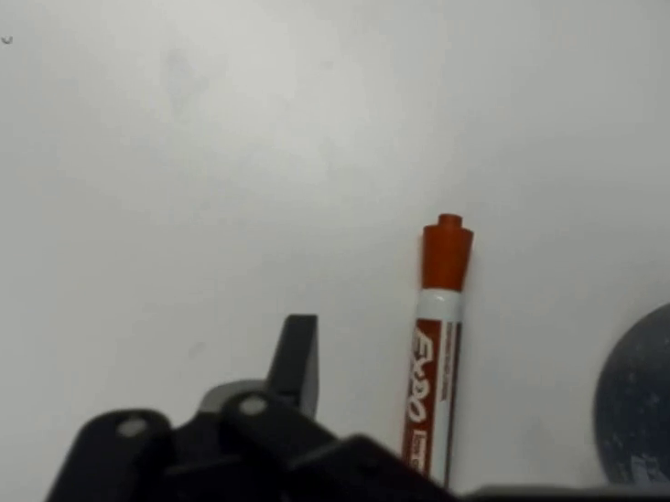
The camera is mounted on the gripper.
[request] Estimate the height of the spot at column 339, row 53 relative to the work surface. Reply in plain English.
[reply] It's 0.0 centimetres up.
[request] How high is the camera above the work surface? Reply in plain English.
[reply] The camera is at 25.3 centimetres.
